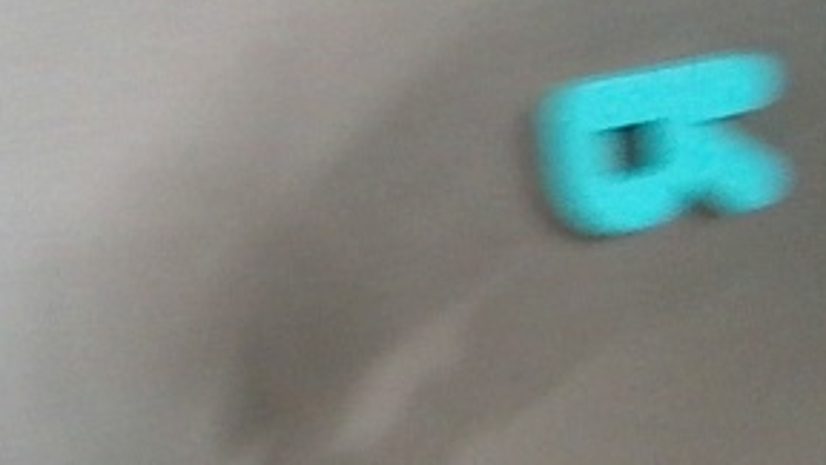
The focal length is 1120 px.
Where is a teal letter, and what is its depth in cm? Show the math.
Pixel: (663, 144)
Edge pixels: (536, 169), (739, 131)
Span in pixels = √((739 − 536)² + (169 − 131)²) = 207 px
Real span ≈ 3.2 cm
Depth = focal length × real span / span in pixels = 1120 × 3.2 / 207 = 17.3 cm
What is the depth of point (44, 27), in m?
0.174
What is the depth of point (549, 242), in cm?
18.6
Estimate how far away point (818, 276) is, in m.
0.189
